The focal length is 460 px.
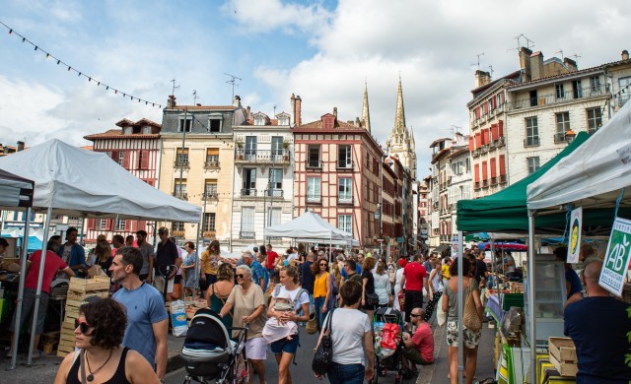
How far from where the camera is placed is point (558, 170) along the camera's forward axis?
12.9 feet

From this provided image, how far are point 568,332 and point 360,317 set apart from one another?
167cm

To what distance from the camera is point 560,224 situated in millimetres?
5953

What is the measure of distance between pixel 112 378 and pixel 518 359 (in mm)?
4232

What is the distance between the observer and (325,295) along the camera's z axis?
9.09 meters

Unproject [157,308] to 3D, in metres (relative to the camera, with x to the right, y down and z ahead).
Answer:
(-1.25, 0.92, 3.62)

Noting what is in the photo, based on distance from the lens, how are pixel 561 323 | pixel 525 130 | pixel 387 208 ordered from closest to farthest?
pixel 561 323, pixel 525 130, pixel 387 208

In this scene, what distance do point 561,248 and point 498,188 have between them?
33.6m

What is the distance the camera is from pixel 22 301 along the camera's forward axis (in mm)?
6367

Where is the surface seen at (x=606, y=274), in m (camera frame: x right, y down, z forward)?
(1.84, 0.52, 2.89)

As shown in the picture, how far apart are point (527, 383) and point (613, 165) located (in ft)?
9.43

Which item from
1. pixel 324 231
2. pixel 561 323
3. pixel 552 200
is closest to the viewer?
pixel 552 200

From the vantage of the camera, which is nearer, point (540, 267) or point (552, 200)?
point (552, 200)

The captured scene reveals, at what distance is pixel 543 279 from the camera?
561cm

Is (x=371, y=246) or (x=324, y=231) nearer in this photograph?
(x=324, y=231)

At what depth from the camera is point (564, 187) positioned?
365 cm

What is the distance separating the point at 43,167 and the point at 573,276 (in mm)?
7666

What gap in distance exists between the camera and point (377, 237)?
43281mm

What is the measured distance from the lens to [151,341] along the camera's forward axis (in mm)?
3600

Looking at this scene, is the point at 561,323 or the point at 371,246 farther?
the point at 371,246

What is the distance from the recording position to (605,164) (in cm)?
290

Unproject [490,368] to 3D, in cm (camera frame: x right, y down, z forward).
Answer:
(277, 280, 725)

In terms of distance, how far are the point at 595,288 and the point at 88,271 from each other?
7799mm
